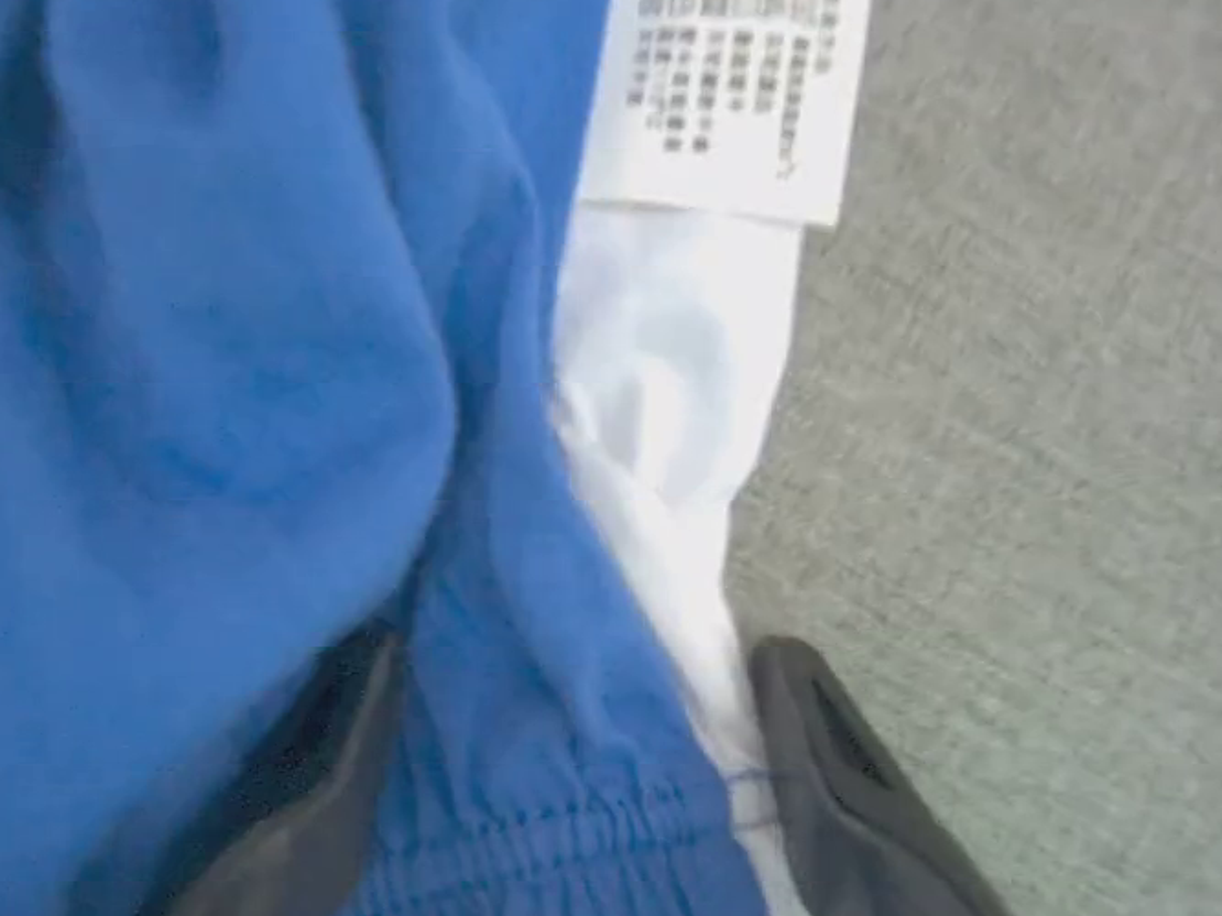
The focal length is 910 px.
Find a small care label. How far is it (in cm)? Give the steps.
Location: (735, 90)
Edge pixels: (602, 64), (857, 94)
Size in pixels = sqrt((857 - 602)^2 + (94 - 64)^2) = 257 px
Actual size: about 3.0 cm
Distance from the camera = focal length * actual size / size in pixels = 910 * 3.0 / 257 = 10.6 cm
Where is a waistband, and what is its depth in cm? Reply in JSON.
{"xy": [545, 885], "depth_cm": 9.7}
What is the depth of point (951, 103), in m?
0.106
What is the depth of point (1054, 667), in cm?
10.0
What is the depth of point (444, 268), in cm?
9.4
